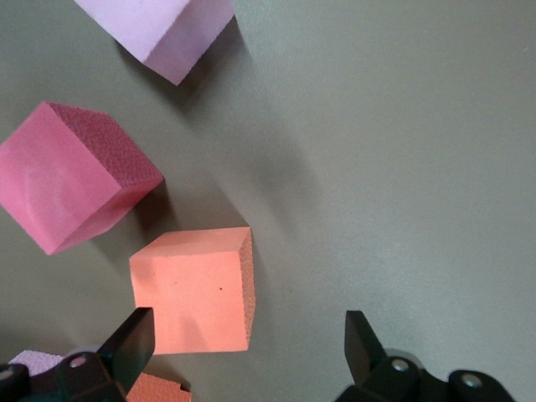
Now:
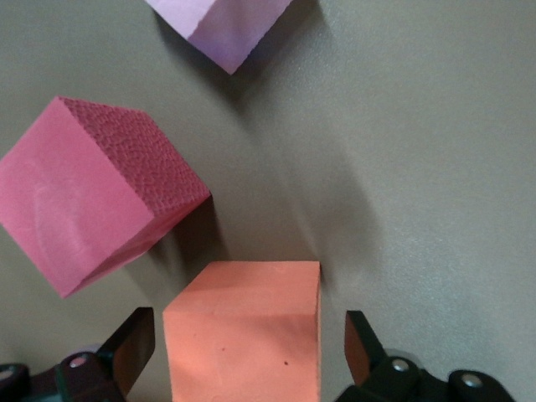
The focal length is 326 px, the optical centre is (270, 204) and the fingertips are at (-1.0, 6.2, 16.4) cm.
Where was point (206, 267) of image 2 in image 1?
[162, 235]
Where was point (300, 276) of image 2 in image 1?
[233, 235]
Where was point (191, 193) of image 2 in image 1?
[148, 175]
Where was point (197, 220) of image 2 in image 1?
[154, 200]
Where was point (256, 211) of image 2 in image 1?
[200, 190]
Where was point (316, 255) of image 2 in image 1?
[247, 222]
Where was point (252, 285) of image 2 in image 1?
[196, 241]
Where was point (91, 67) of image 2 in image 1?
[61, 77]
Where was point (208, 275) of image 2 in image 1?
[163, 239]
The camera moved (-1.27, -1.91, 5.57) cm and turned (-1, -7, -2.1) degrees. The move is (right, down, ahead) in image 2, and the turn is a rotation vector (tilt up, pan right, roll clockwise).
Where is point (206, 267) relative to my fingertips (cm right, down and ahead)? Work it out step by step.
Same point in image 1: (162, 235)
Lens distortion: small
With the camera's turn undone = (162, 235) rotated by (1, 7, 2.1) degrees = (204, 225)
Disparity in y = 225 - 267 = -42 px
Pixels from centre = 225 - 204 = 21 px
Depth = (focal length · move down - pixels from centre · move ahead) / disparity = (326 · (-1.91) - 21 · 5.57) / (-42) = (-622.66 - 116.97) / (-42) = -739.63 / (-42) = 17.6 cm
Right of the camera = (x - centre x) · depth / focal length = (206 - 270) · 17.6 / 326 = -3.5 cm
Down from the camera = (y - centre y) · depth / focal length = (267 - 204) · 17.6 / 326 = 3.4 cm
Offset = (right, down, depth) - fingertips = (-3.5, 3.4, 17.6) - (-1.0, 6.2, 16.4) = (-2.5, -2.8, 1.2) cm
Would closing now pinch that exact spot? no
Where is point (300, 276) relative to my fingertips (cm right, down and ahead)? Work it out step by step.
Same point in image 1: (233, 235)
Lens distortion: small
With the camera's turn undone = (233, 235) rotated by (1, 7, 2.1) degrees = (272, 228)
Disparity in y = 228 - 276 = -48 px
Pixels from centre = 228 - 204 = 24 px
Depth = (focal length · move down - pixels from centre · move ahead) / disparity = (326 · (-1.91) - 24 · 5.57) / (-48) = (-622.66 - 133.68) / (-48) = -756.34 / (-48) = 15.8 cm
Right of the camera = (x - centre x) · depth / focal length = (300 - 270) · 15.8 / 326 = 1.5 cm
Down from the camera = (y - centre y) · depth / focal length = (276 - 204) · 15.8 / 326 = 3.5 cm
Offset = (right, down, depth) - fingertips = (1.5, 3.5, 15.8) - (-1.0, 6.2, 16.4) = (2.5, -2.7, -0.6) cm
Would closing now pinch that exact spot? no
